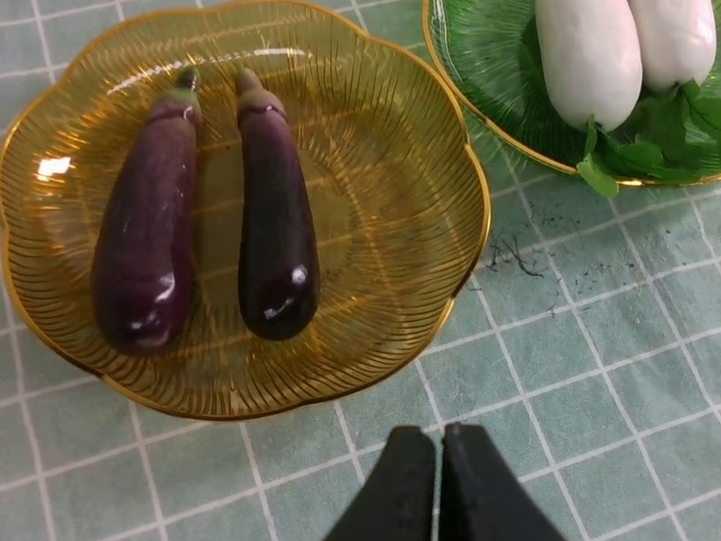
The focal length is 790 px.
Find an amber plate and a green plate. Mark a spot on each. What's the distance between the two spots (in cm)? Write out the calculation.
Amber plate: at (375, 117), depth ≈ 47.5 cm
Green plate: at (480, 30), depth ≈ 51.4 cm
Difference across the image ≈ 9.3 cm
Depth difference = 51.4 - 47.5 = 3.9 cm
Total distance = √(difference across the image² + depth difference²) = √(9.3² + 3.9²) = 10.1 cm
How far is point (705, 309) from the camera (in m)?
0.452
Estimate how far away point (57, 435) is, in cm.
38.6
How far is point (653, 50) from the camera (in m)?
0.473
